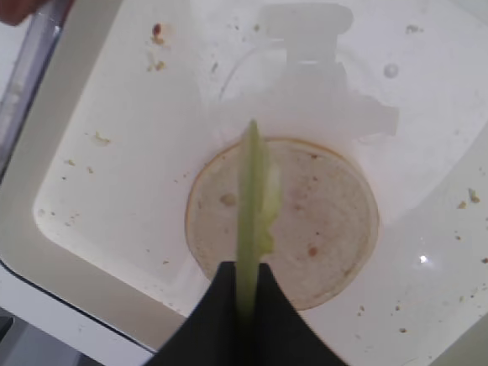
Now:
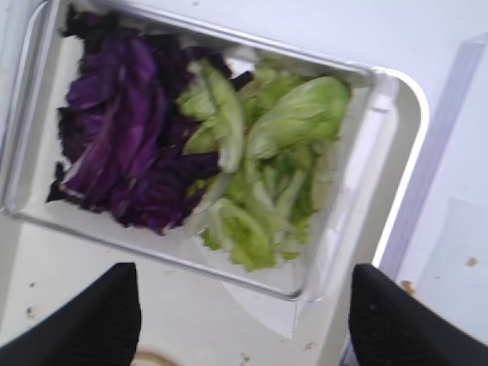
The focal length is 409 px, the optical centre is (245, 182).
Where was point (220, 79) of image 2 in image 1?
out of view
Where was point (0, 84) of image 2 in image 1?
out of view
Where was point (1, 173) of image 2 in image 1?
out of view
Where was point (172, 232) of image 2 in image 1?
out of view
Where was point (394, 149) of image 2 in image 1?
out of view
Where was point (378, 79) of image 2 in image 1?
out of view
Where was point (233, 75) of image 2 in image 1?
out of view
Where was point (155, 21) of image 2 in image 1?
out of view
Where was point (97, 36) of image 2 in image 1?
out of view
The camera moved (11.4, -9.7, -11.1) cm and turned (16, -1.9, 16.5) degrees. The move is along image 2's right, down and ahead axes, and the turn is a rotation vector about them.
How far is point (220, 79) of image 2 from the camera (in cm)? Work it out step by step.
In image 1: out of view, so can't triangulate
Estimated depth ≈ 24.7 cm
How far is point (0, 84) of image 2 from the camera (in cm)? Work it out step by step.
In image 1: out of view, so can't triangulate
Estimated depth ≈ 28.8 cm
